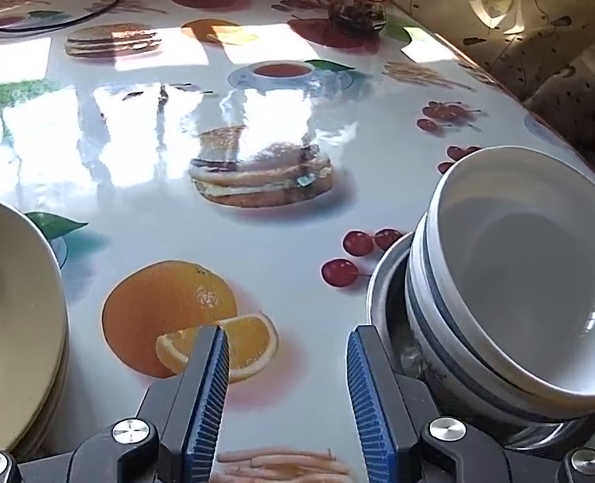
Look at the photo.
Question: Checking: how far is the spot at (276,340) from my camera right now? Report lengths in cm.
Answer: 22 centimeters

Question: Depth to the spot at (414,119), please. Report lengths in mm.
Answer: 376 millimeters

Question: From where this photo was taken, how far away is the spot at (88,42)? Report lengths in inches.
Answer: 15 inches

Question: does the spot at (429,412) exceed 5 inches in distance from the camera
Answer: no

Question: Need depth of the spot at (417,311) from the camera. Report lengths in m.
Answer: 0.16 meters

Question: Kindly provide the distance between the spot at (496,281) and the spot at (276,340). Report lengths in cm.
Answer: 10 centimeters

